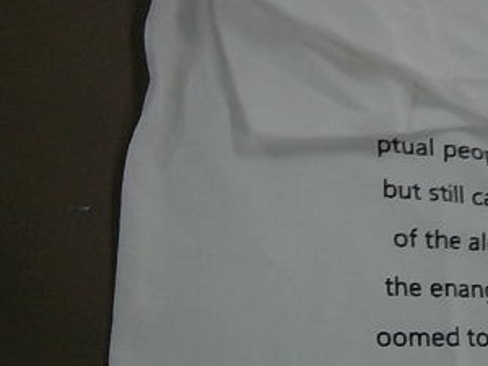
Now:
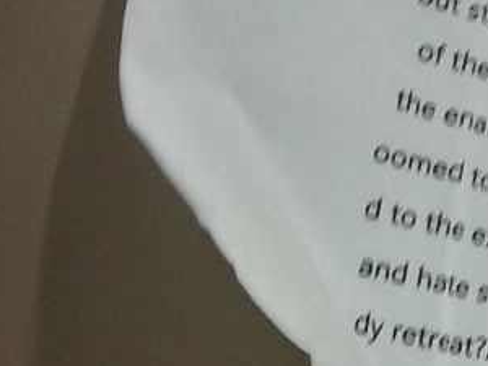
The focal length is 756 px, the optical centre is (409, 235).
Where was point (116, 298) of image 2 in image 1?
out of view
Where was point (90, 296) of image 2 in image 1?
out of view
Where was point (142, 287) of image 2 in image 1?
out of view
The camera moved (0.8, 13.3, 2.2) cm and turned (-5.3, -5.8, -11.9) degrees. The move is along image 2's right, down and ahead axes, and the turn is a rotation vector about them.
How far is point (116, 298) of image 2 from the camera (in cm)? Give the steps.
Same point in image 1: out of view, so can't triangulate
Depth by eye ≈ 26.7 cm
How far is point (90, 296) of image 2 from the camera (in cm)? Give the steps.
Same point in image 1: out of view, so can't triangulate
Depth by eye ≈ 26.5 cm
